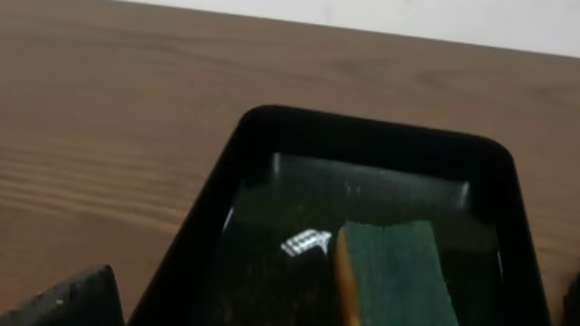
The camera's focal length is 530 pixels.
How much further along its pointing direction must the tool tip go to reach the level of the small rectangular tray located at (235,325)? Estimated 4.7 in.
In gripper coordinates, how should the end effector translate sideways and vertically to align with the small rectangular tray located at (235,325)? The gripper should go 2.2 in to the left and 5.6 in down.
